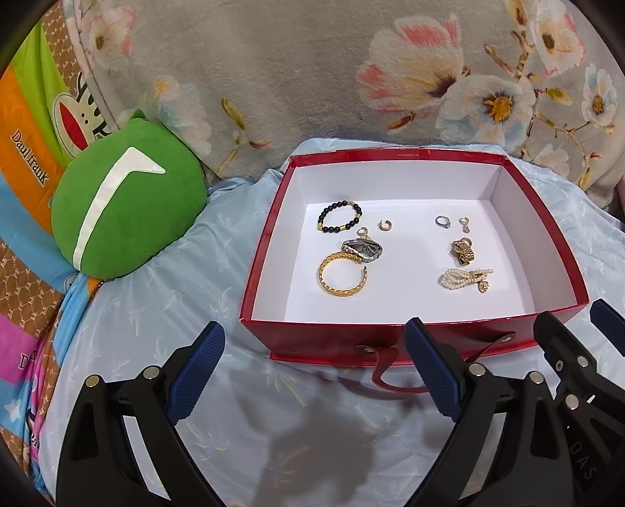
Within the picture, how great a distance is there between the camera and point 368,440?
0.515 feet

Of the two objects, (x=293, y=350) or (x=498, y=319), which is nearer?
(x=498, y=319)

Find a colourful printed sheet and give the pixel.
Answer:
[27, 148]

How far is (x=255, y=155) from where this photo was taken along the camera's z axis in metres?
0.432

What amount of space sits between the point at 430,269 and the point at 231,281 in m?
0.255

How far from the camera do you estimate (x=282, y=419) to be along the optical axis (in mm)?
183

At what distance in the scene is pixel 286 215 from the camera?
0.290 m

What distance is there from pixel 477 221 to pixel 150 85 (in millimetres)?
600

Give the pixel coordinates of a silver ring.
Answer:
(442,221)

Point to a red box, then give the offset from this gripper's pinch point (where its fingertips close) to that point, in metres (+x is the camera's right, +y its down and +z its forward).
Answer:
(391,339), offset (0.058, 0.029, 0.031)

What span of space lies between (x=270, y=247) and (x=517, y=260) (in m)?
0.324

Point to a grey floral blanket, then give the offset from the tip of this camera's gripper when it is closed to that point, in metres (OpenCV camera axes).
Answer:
(313,70), offset (0.002, -0.315, 0.161)

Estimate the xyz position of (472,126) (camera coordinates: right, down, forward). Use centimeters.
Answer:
(29.0, -23.1, 32.0)

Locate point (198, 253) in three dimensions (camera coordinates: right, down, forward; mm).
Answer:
(-183, 0, 357)

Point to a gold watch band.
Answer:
(463, 252)

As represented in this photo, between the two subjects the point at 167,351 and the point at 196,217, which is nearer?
the point at 167,351

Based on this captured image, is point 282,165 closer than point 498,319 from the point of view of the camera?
No

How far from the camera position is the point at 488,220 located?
29.3 cm

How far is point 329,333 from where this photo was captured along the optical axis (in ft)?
0.538

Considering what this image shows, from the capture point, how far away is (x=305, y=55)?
0.269m

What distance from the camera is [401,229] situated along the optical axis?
313mm

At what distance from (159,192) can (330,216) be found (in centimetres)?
31.0

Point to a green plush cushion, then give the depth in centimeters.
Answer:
[121, 203], 32.2 centimeters
